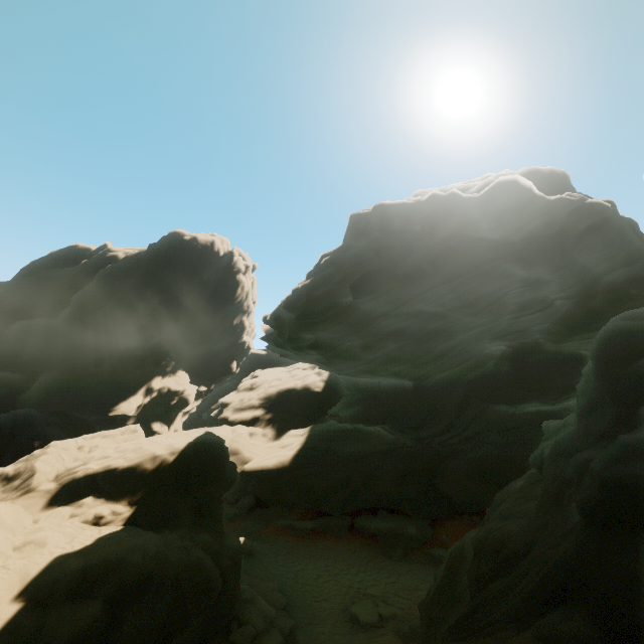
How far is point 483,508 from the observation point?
2100 cm

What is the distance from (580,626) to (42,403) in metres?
39.5

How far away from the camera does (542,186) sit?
70.1 feet

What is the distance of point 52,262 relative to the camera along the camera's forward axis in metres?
51.2

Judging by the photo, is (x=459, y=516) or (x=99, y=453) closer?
(x=99, y=453)

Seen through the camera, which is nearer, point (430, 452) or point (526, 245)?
point (526, 245)

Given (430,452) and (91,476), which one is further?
(430,452)

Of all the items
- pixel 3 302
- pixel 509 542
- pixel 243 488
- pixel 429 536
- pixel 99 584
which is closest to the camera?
pixel 509 542

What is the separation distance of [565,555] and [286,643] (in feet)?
39.9

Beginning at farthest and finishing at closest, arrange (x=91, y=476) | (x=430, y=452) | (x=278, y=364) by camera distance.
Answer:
(x=278, y=364), (x=430, y=452), (x=91, y=476)

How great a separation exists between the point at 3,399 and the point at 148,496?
92.5ft

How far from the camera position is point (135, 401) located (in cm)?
3136

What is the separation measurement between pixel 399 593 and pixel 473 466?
29.7ft

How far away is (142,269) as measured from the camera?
125 feet

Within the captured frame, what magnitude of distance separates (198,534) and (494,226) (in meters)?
17.1

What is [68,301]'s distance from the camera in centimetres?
4288

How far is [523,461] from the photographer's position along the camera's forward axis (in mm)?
20562

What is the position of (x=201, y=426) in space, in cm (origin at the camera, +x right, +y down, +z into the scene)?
(-2584, 2238, 6919)

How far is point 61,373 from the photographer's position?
3180cm

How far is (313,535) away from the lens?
2227 cm

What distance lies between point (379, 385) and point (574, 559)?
65.2 ft

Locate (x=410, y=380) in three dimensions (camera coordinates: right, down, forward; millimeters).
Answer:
(5853, 3913, 21406)

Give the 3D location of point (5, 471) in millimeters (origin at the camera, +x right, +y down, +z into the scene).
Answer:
(-12646, 5971, 12867)
